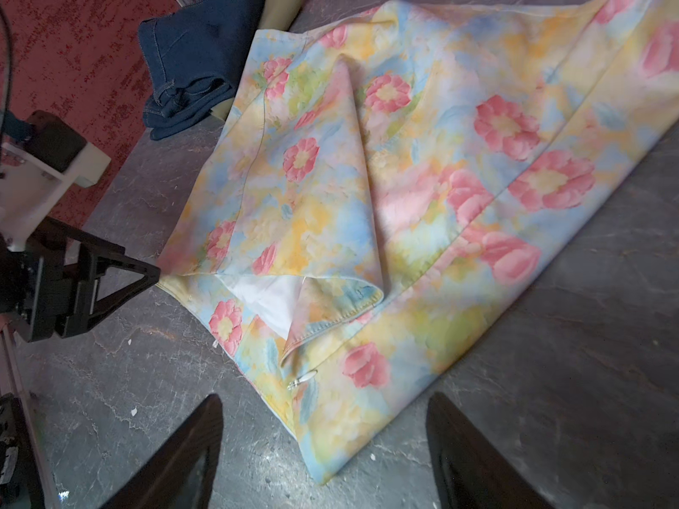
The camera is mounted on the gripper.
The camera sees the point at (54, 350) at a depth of 15.5 inches.
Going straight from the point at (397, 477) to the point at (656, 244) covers 7.4 inches.
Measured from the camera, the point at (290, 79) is 13.2 inches away.
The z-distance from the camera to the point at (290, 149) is 11.6 inches.
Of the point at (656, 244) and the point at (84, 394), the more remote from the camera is the point at (84, 394).
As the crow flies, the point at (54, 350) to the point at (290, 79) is 19.3 inches.
